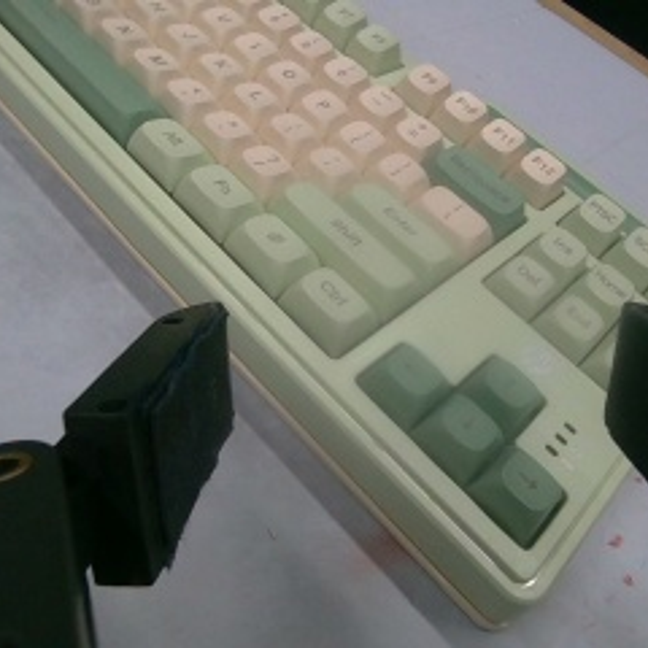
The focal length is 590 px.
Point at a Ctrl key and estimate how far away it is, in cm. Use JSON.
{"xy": [325, 303], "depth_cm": 15.3}
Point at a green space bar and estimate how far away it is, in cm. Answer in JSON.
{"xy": [106, 90], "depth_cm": 17.9}
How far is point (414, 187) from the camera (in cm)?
19.3
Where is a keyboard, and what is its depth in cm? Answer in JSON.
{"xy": [333, 195], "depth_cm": 18.3}
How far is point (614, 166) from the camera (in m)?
0.313
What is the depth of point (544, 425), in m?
0.157
